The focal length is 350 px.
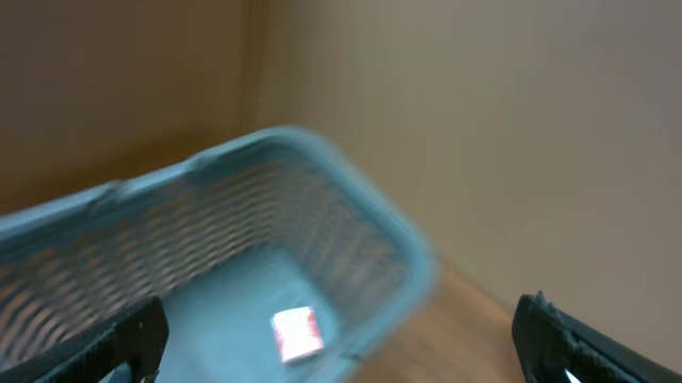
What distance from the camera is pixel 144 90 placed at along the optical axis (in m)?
0.61

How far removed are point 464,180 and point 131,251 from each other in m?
0.56

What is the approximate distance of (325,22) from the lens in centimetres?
67.2

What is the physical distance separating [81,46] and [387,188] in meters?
0.60

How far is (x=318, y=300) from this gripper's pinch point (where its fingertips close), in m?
0.54

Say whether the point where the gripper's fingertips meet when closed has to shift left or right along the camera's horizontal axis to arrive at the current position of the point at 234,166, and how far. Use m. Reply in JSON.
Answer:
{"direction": "left", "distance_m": 0.142}

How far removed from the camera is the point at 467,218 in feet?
2.31

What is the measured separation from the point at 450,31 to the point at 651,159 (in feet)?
1.12

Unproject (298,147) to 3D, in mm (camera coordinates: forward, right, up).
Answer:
(497, -61, 65)

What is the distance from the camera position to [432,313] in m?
0.70

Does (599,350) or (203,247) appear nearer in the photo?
(599,350)

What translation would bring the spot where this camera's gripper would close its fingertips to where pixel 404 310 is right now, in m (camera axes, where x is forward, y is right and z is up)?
(0.270, 0.068, -0.091)

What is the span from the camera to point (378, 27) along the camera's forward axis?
614 mm

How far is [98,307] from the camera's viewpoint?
44.3 cm

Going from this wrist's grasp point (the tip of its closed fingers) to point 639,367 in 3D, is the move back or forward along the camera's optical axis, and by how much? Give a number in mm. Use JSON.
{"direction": "back", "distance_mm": 36}

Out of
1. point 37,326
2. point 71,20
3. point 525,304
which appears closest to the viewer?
point 525,304

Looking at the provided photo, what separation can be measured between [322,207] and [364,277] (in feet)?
0.40

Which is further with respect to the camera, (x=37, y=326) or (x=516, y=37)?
(x=516, y=37)

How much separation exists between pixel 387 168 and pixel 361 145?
0.254ft

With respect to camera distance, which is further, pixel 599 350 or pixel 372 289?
pixel 372 289

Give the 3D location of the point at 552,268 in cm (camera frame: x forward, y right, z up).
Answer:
(64.7, 39.9, -14.4)

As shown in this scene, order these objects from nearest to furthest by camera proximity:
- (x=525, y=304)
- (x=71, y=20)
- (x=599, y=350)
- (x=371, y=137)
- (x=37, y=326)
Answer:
(x=599, y=350)
(x=525, y=304)
(x=37, y=326)
(x=71, y=20)
(x=371, y=137)

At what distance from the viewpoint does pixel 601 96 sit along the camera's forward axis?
47.5cm

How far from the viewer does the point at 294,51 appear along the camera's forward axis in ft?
2.47

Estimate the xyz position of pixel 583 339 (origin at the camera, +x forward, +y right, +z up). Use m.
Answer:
(0.069, 0.049, -0.030)

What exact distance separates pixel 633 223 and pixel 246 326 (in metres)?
0.63

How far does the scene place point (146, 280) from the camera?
477 mm
